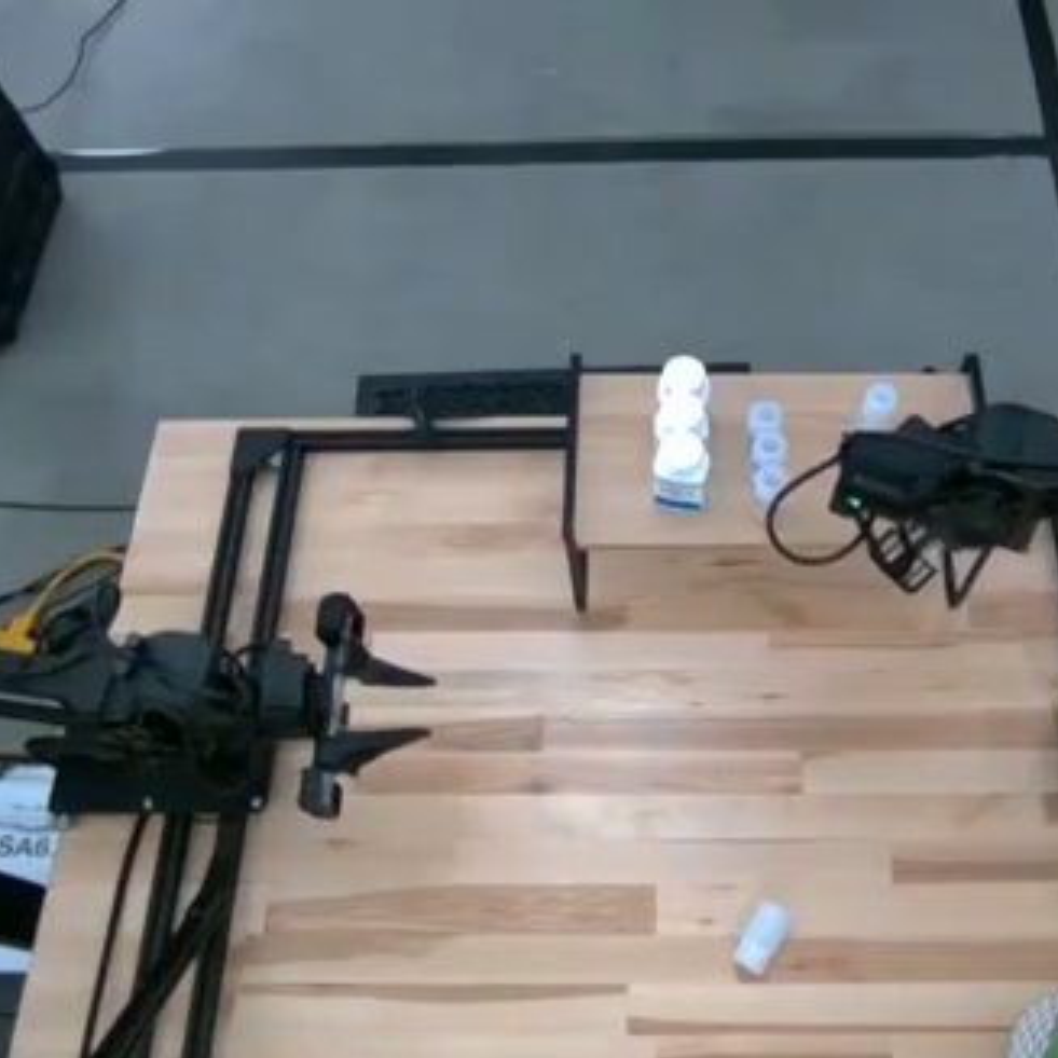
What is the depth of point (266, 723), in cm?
83.4
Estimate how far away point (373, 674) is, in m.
0.871
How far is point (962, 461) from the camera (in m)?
0.710
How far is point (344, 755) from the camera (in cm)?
83.7
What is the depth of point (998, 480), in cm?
69.8
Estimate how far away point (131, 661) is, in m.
0.784
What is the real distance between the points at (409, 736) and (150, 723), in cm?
20.5
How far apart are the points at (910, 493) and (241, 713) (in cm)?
56.1
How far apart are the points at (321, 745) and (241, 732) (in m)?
0.073
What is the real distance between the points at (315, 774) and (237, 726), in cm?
8.6
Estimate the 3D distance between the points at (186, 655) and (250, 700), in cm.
7.8
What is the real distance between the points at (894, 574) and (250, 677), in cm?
55.3
